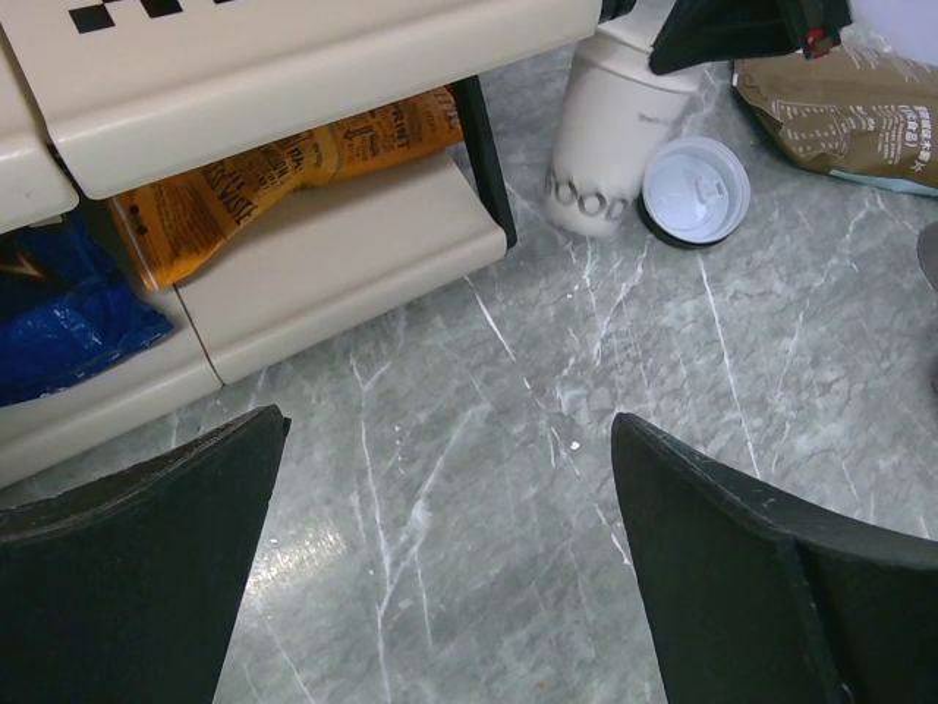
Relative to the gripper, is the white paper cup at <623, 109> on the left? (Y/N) N.
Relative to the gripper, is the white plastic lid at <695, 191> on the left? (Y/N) N.
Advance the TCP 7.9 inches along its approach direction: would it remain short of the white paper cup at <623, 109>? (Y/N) Y.
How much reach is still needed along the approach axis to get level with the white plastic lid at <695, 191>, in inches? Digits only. 13.6
